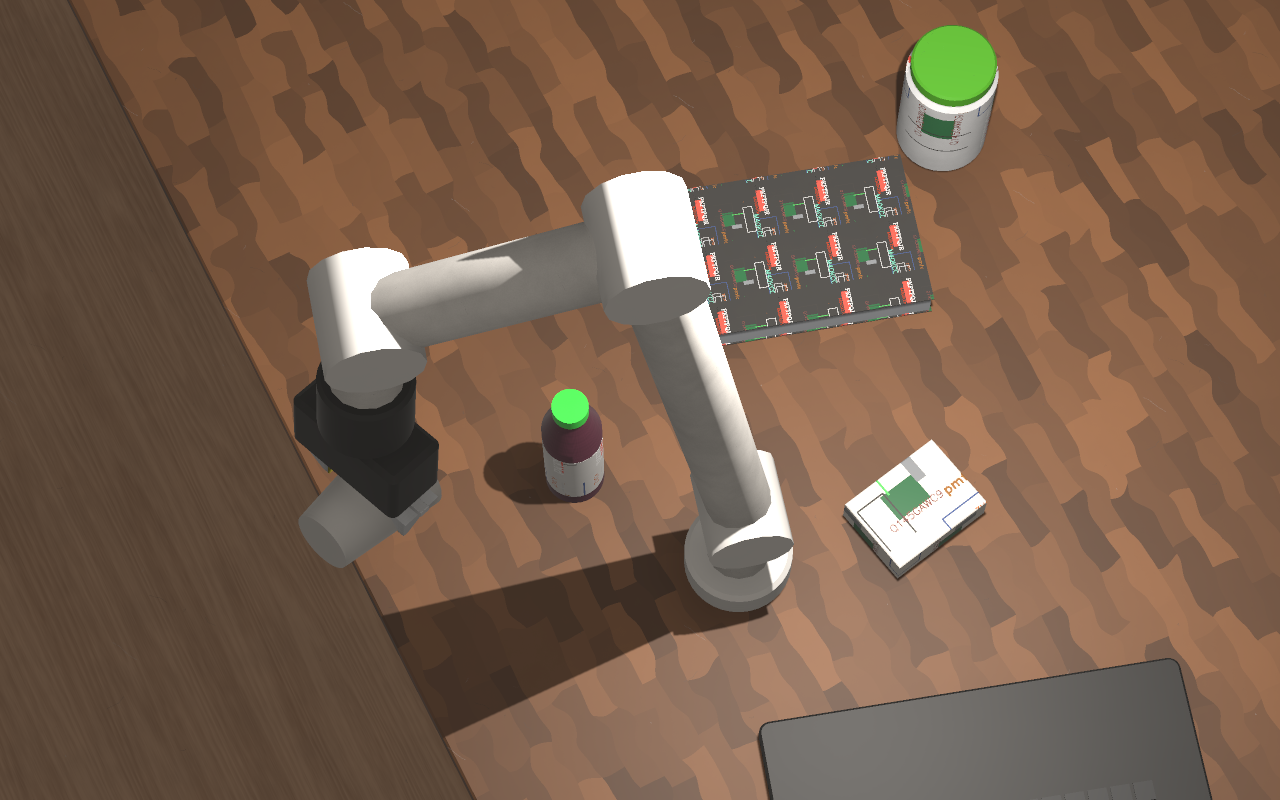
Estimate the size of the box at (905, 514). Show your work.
True size ≈ 10.0 cm
Edges: (868, 543), (960, 473)
Apparent size = √((960 - 868)² + (543 - 473)²) = 116 px
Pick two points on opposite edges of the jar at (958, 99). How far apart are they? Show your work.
True size ≈ 7.9 cm
Edges: (902, 90), (992, 105)
Apparent size = √((992 - 902)² + (105 - 90)²) = 91 px
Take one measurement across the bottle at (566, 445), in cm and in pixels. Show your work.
True size ≈ 4.8 cm
Edges: (543, 448), (602, 443)
Apparent size = √((602 - 543)² + (448 - 443)²) = 59 px
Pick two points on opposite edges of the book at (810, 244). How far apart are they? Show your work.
True size ≈ 14.6 cm
Edges: (798, 171), (824, 328)
Apparent size = √((824 - 798)² + (328 - 171)²) = 159 px
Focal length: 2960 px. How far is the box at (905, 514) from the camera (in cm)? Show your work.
Depth = focal length × true size / apparent size = 2960 × 10.0 / 116 = 255.2 cm
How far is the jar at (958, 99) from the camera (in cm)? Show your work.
Depth = focal length × true size / apparent size = 2960 × 7.9 / 91 = 257.0 cm
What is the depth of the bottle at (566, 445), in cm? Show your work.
Depth = focal length × true size / apparent size = 2960 × 4.8 / 59 = 240.8 cm
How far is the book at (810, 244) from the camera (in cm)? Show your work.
Depth = focal length × true size / apparent size = 2960 × 14.6 / 159 = 271.8 cm
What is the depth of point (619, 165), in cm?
263.8
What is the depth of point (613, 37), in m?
2.687
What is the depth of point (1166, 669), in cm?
244.7
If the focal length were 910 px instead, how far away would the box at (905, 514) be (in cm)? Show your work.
Depth = focal length × true size / apparent size = 910 × 10.0 / 116 = 78.4 cm
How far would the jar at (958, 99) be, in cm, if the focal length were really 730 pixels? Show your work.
Depth = focal length × true size / apparent size = 730 × 7.9 / 91 = 63.4 cm
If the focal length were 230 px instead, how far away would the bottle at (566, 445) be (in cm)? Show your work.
Depth = focal length × true size / apparent size = 230 × 4.8 / 59 = 18.7 cm
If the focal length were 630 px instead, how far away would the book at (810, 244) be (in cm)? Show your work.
Depth = focal length × true size / apparent size = 630 × 14.6 / 159 = 57.8 cm
